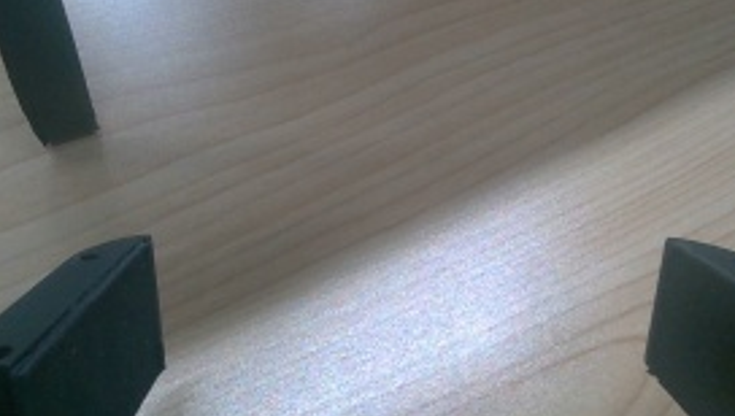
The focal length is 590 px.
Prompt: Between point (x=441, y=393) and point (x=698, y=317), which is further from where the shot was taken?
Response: point (x=441, y=393)

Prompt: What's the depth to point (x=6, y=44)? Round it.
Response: ~0.12 m

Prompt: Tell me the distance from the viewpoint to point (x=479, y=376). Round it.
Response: ~0.12 m

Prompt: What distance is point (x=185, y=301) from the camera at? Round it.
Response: ~0.12 m

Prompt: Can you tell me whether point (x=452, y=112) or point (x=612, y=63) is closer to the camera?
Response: point (x=452, y=112)

